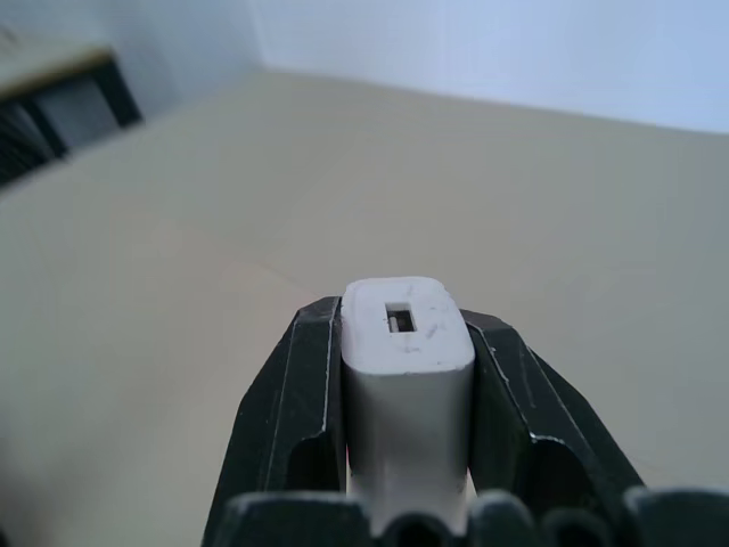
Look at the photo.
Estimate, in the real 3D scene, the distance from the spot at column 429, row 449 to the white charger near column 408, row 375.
About 1.6 cm
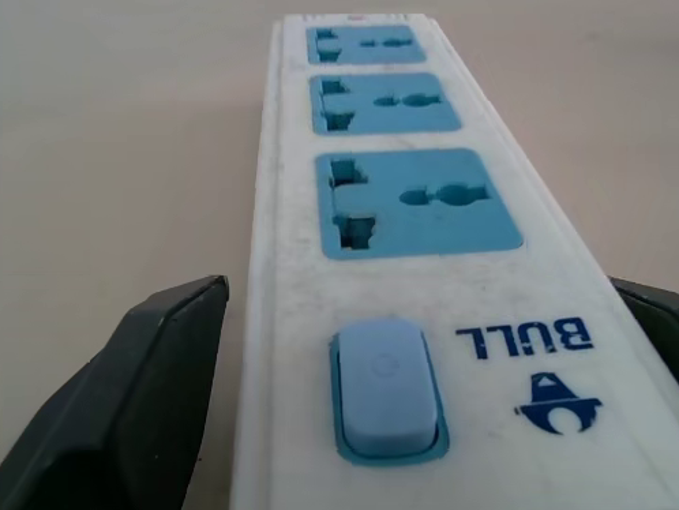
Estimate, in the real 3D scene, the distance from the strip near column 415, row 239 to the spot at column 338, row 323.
About 2.3 cm
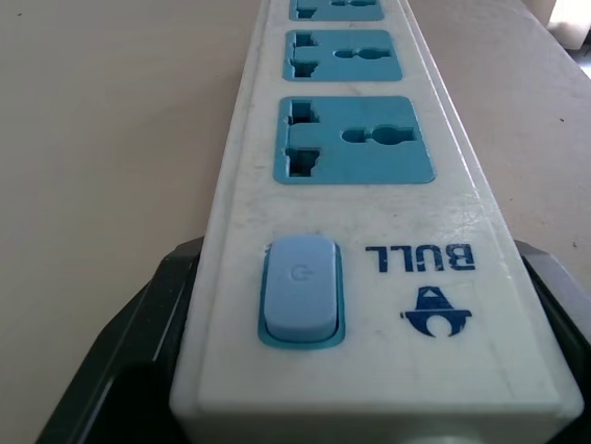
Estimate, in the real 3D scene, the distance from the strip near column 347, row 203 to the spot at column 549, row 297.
About 3.8 cm
